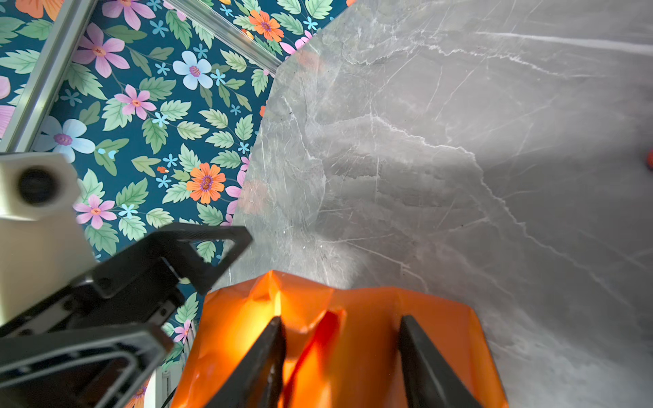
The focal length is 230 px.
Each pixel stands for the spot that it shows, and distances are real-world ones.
Could you work out the distance between the spot at pixel (118, 118) and the spot at pixel (350, 54)?

54 centimeters

Which sits in front relative to the camera, the spot at pixel (394, 361) or the spot at pixel (550, 65)?

the spot at pixel (394, 361)

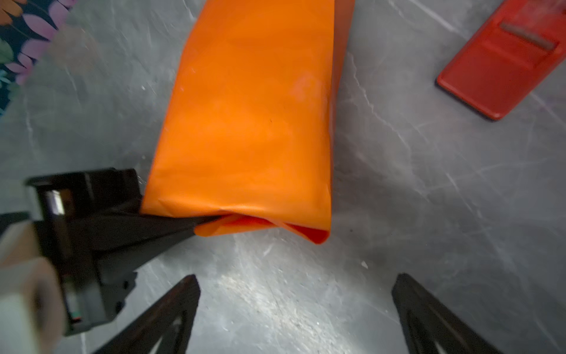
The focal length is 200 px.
Could you work out the distance between the spot at pixel (295, 207) and the spot at pixel (167, 120)?

12 centimeters

Which sits in front relative to the camera, the spot at pixel (507, 171) or the spot at pixel (99, 241)?

the spot at pixel (99, 241)

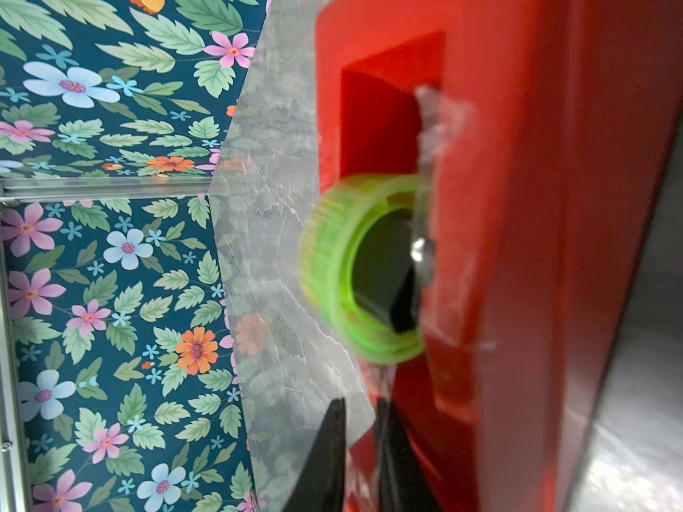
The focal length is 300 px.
Could you work out the distance between the spot at pixel (149, 392) and the spot at pixel (609, 313)?

86 centimeters

Which sits in front relative to the camera, the spot at pixel (19, 427) or the spot at pixel (674, 425)?

the spot at pixel (674, 425)

